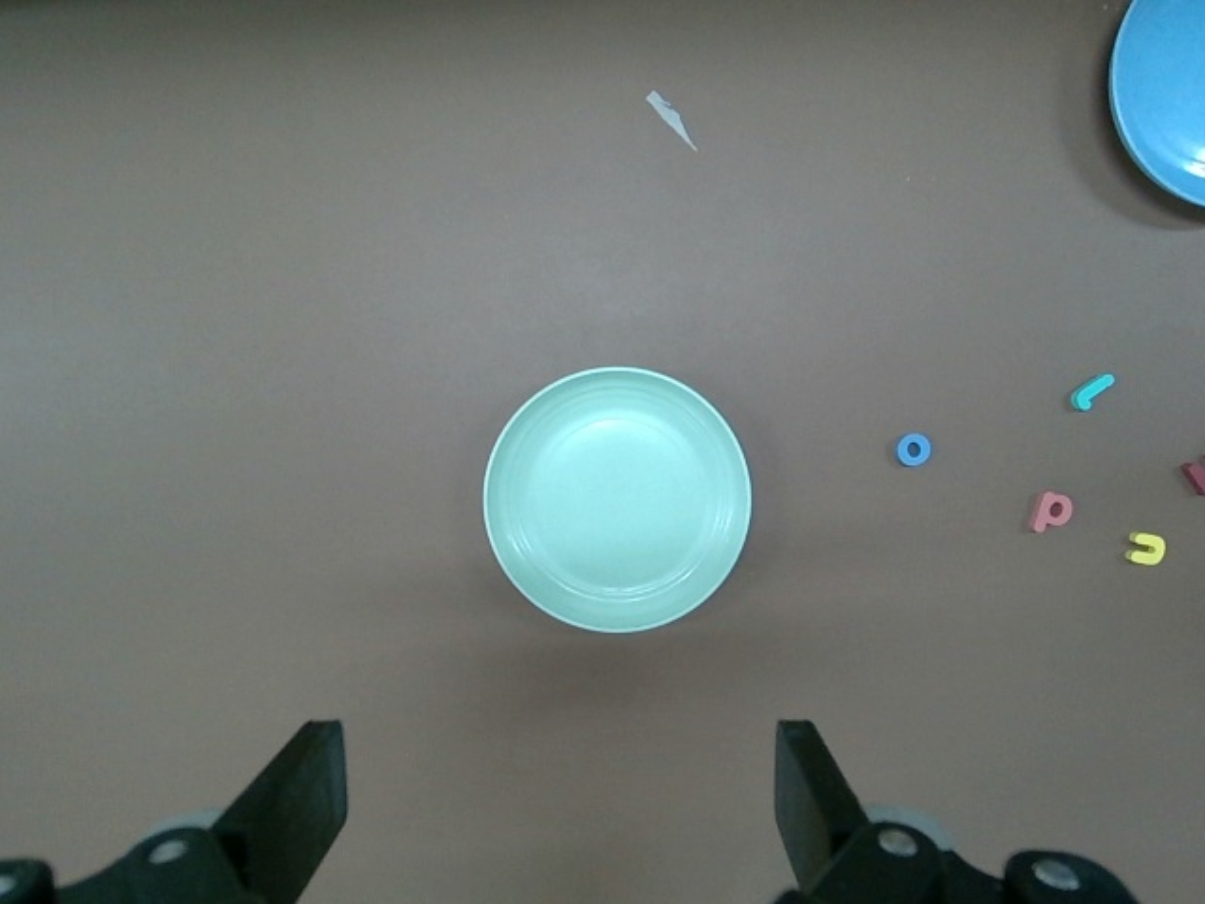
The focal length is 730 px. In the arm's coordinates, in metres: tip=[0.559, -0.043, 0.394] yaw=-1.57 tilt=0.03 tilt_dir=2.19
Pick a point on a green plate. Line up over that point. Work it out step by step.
Green plate: pixel (616, 475)
Going straight down, the gripper lands at: (609, 486)
Gap right in the image ≈ 0.006 m
Gap up in the image ≈ 0.008 m
Image right, in the arm's axes = (cos(yaw), sin(yaw)) = (cos(-1.57), sin(-1.57)) = (0.001, -1.000)
Image up, in the arm's axes = (-sin(yaw), cos(yaw)) = (1.000, 0.001)
Move = gap right × image right + gap up × image up = 0.006 × (0.001, -1.000) + 0.008 × (1.000, 0.001) = (0.008, -0.006) m
Target = tip + move = (0.559, -0.043) + (0.008, -0.006) = (0.567, -0.049) m
Distance to move = √(0.008² + (-0.006)²) = 0.010 m
Lined up already (within 0.02 m)? 0.010 < 0.02, so yes
